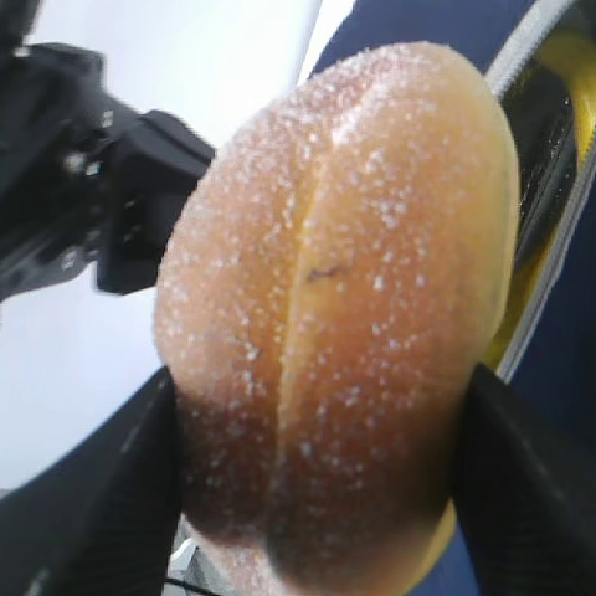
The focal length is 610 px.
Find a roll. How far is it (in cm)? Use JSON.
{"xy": [335, 286], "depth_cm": 9.3}
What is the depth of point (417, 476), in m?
0.099
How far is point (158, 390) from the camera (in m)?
0.102
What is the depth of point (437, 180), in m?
0.099
